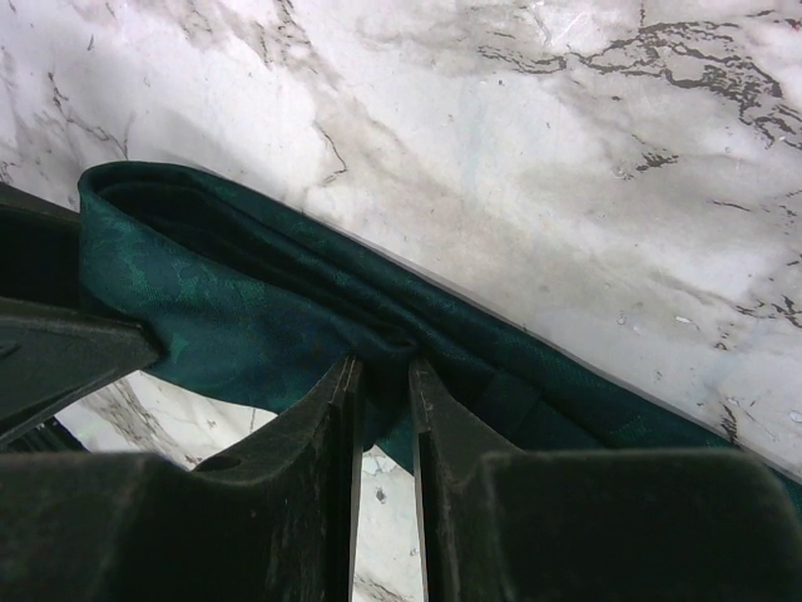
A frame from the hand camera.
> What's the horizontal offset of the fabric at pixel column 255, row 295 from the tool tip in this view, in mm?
left: 38
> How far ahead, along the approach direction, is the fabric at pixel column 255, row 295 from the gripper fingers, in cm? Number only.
1.3
